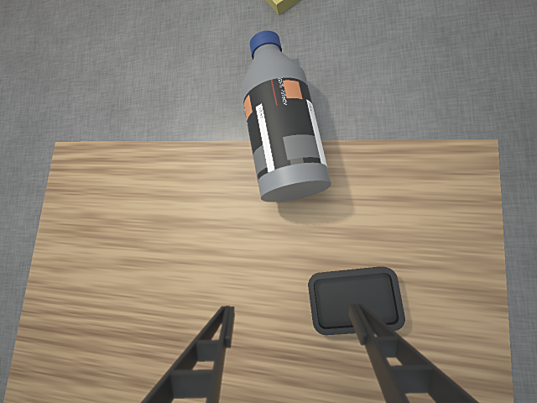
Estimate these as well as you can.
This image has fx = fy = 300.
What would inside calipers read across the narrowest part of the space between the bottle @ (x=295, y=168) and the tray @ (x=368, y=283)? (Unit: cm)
Around 7cm.
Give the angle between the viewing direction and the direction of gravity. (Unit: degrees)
Around 15 deg.
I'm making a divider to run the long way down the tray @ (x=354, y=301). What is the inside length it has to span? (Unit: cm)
Around 7cm.
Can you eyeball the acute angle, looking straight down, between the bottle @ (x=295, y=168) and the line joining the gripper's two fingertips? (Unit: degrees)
Around 80 deg.
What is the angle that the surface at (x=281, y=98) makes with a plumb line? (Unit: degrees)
Around 79 deg.
